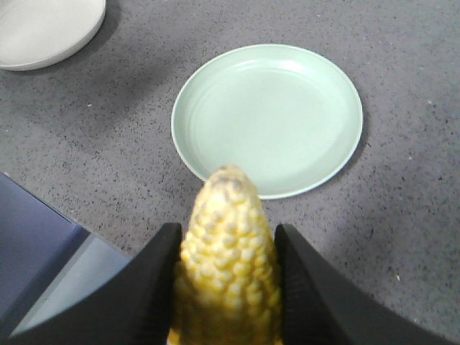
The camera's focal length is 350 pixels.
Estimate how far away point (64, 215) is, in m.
0.366
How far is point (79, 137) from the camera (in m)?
0.414
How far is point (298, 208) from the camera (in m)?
0.340
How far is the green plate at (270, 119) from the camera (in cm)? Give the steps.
Physical span ≈ 19.6 cm
Edge pixels: (180, 91), (356, 146)
Span in pixels = √((356 − 180)² + (146 − 91)²) = 184 px
Distance from the camera = focal length × physical span / span in pixels = 350 × 19.6 / 184 = 37.3 cm
